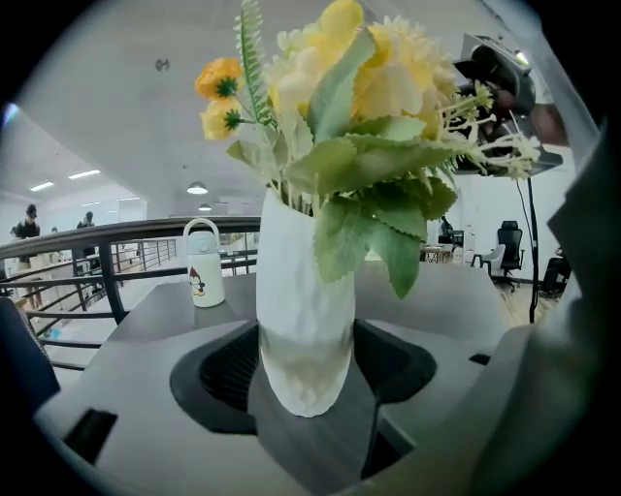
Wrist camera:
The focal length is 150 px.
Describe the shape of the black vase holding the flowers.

The vase is white, tall and rounded.

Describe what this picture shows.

A fisheye view shows a white vase of yellow and orange flowers with green leaves on a grey table, with a white bottle behind it and a railing, people and office chairs in the background.

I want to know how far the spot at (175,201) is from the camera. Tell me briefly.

It's about 4.56 meters away.

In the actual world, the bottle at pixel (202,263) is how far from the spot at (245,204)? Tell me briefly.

Estimated: 6.30 meters.

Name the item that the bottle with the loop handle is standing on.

The grey table.

